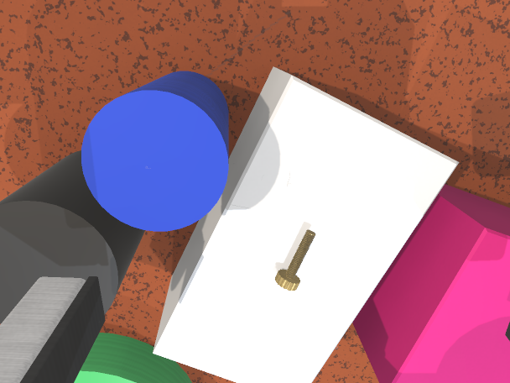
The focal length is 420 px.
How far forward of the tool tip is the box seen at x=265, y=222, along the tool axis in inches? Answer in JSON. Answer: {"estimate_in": 1}
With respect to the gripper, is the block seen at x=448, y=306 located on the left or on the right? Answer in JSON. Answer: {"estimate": "right"}
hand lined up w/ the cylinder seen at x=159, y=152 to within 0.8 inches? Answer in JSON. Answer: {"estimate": false}
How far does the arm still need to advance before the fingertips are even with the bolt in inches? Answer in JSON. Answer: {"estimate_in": 1}
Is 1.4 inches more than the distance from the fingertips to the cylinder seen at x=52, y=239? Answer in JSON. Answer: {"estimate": false}
